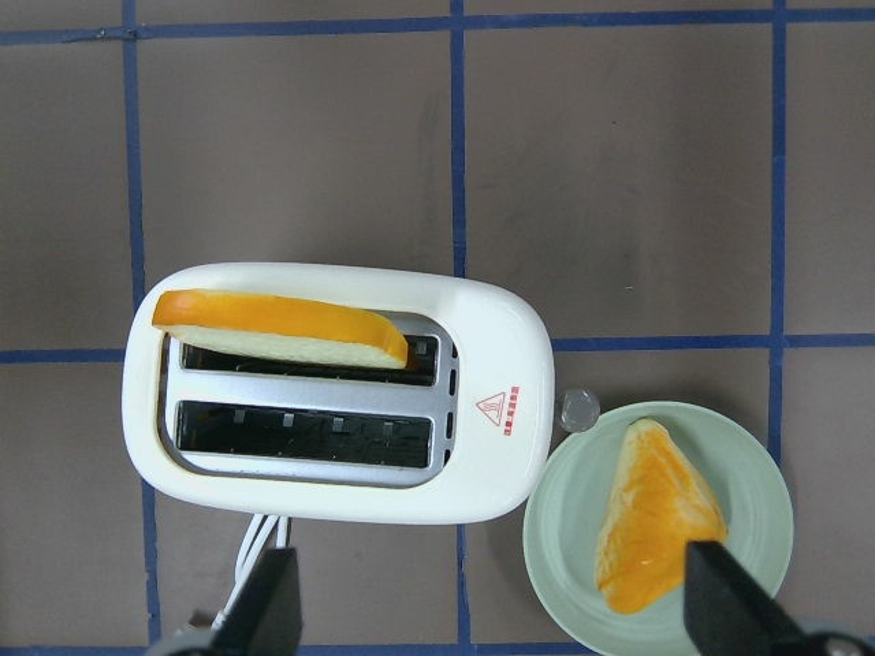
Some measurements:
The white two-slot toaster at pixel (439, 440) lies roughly 16.5 centimeters from the fingertips.
